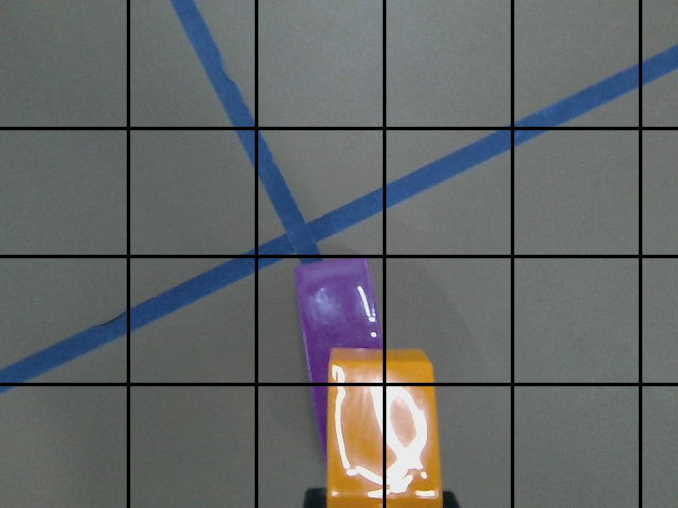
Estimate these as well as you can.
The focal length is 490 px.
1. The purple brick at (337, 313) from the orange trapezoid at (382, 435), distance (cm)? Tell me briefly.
Around 6.4 cm, point to point.
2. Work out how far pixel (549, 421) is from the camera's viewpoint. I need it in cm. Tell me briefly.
Maybe 22.2 cm.
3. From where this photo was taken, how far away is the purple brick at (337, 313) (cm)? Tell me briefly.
About 19.3 cm from the camera.
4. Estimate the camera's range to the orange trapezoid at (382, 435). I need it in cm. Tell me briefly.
Maybe 13.6 cm.
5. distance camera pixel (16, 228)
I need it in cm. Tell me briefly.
I'd estimate 22.8 cm.
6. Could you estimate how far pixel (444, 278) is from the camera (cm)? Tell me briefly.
The camera is 22.3 cm from pixel (444, 278).
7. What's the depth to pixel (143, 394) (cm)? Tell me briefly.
Roughly 22.6 cm.
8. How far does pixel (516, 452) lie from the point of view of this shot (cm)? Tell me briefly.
About 22.3 cm.
